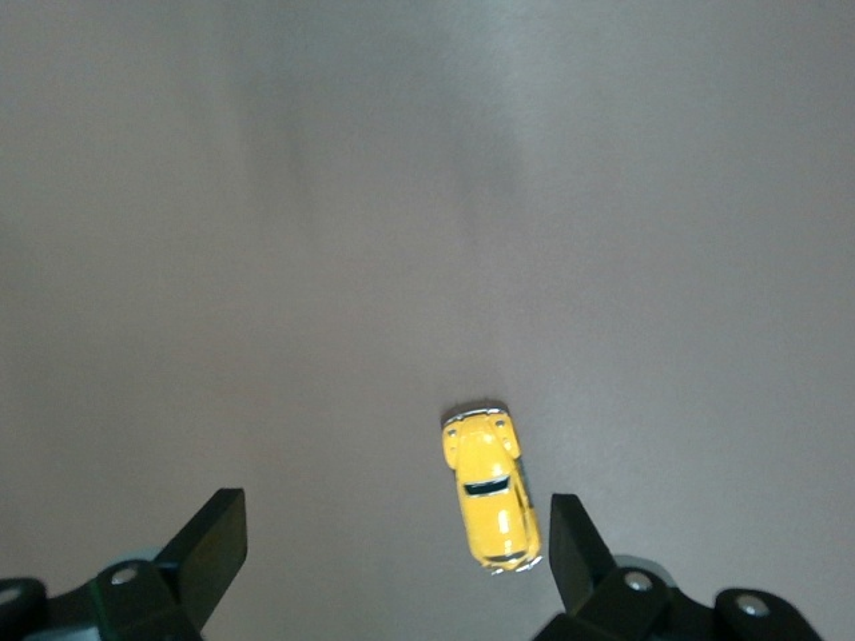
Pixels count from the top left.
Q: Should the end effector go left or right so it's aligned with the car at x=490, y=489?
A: Right.
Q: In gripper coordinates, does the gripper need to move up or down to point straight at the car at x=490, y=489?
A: Down.
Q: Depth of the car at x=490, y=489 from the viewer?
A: 12.4 inches.
